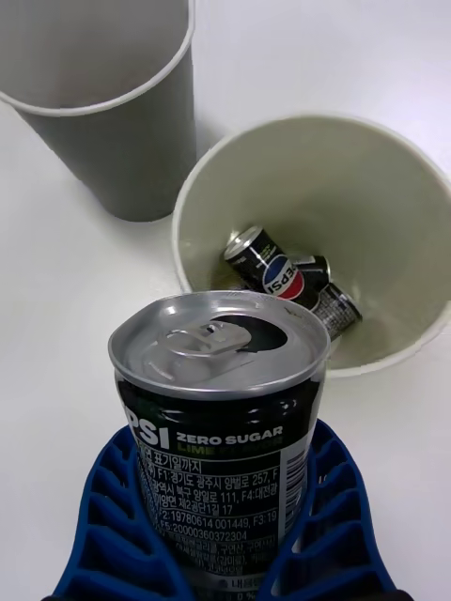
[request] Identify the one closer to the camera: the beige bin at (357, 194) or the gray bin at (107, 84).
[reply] the beige bin
